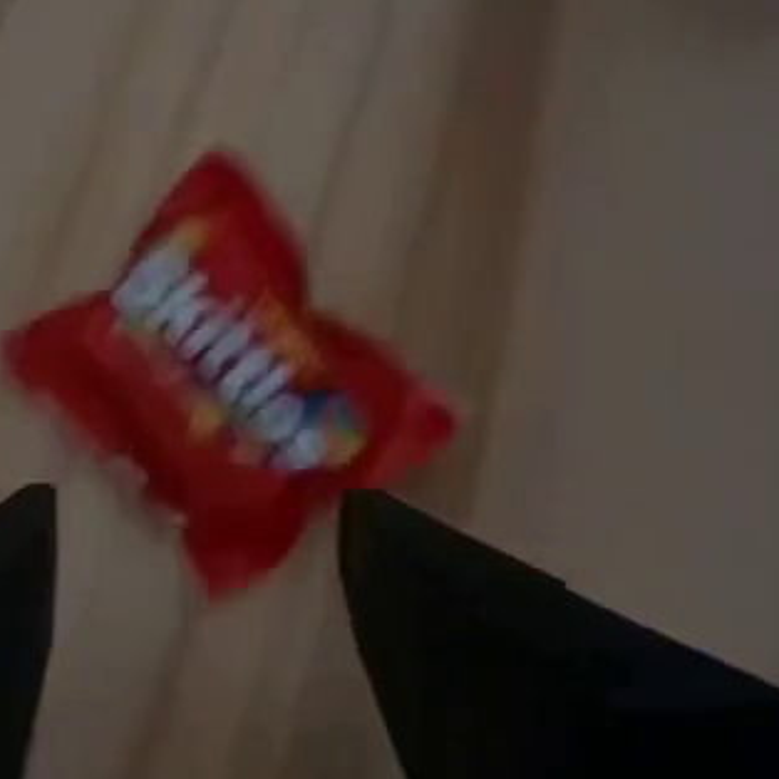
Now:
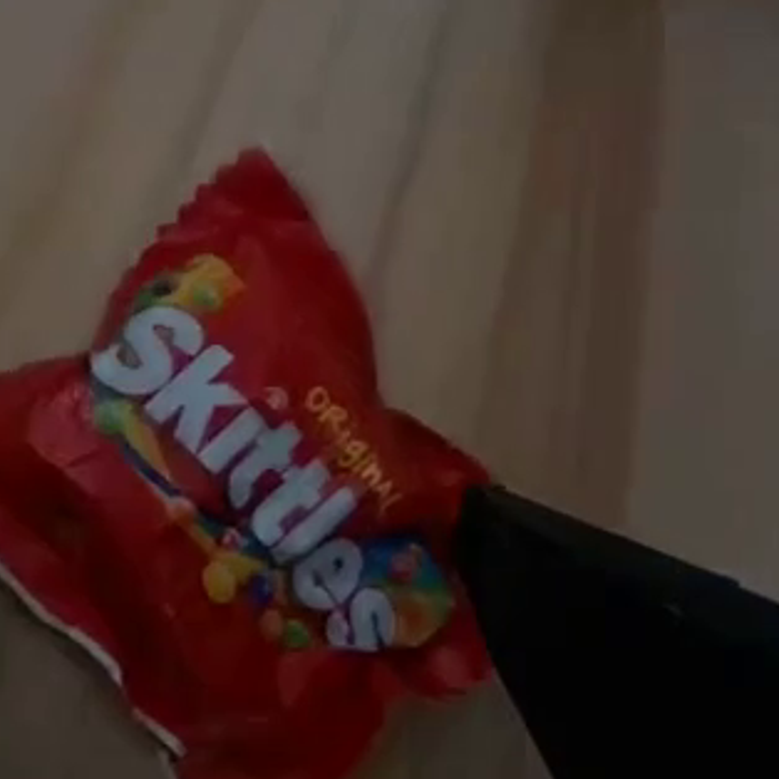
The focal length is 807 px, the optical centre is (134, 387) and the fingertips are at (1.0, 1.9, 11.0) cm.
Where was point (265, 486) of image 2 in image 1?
[229, 363]
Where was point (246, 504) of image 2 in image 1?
[216, 376]
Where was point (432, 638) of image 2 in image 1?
[350, 460]
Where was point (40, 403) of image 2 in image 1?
[83, 320]
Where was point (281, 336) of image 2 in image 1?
[239, 264]
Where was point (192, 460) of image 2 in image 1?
[180, 348]
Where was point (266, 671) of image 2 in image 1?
[237, 480]
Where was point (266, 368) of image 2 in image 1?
[229, 285]
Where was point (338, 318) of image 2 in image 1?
[277, 252]
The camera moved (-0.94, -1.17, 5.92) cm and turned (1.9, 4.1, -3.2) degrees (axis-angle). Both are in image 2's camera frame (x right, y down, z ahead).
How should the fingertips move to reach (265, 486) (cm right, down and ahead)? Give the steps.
In image 1: (229, 363)
Lens distortion: small
Without the rotation = (229, 363) rotated by (-1.9, -4.1, 3.2) degrees = (171, 394)
Disparity in x = 171 - 265 = -94 px
Pixels from centre = 171 - 134 = 37 px
Depth = (focal length · move right - pixels from centre · move ahead) / disparity = (807 · (-0.94) - 37 · 5.92) / (-94) = (-758.58 - 219.04) / (-94) = -977.62 / (-94) = 10.4 cm
Right of the camera = (x - centre x) · depth / focal length = (265 - 134) · 10.4 / 807 = 1.7 cm
Down from the camera = (y - centre y) · depth / focal length = (486 - 387) · 10.4 / 807 = 1.3 cm
From the fingertips = (right, down, depth) - fingertips = (1.7, 1.3, 10.4) - (1.0, 1.9, 11.0) = (0.7, -0.6, -0.6) cm
Between the fingers? yes
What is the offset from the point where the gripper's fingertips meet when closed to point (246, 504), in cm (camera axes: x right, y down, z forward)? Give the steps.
In image 1: (216, 376)
Lens distortion: small
Without the rotation = (216, 376) rotated by (-1.9, -4.1, 3.2) degrees = (158, 406)
Disparity in y = 406 - 504 = -98 px
Pixels from centre = 406 - 387 = 19 px
Depth = (focal length · move down - pixels from centre · move ahead) / disparity = (807 · (-1.17) - 19 · 5.92) / (-98) = (-944.19 - 112.48) / (-98) = -1056.67 / (-98) = 10.8 cm
Right of the camera = (x - centre x) · depth / focal length = (246 - 134) · 10.8 / 807 = 1.5 cm
Down from the camera = (y - centre y) · depth / focal length = (504 - 387) · 10.8 / 807 = 1.6 cm
From the fingertips = (right, down, depth) - fingertips = (1.5, 1.6, 10.8) - (1.0, 1.9, 11.0) = (0.5, -0.3, -0.2) cm
Between the fingers? yes
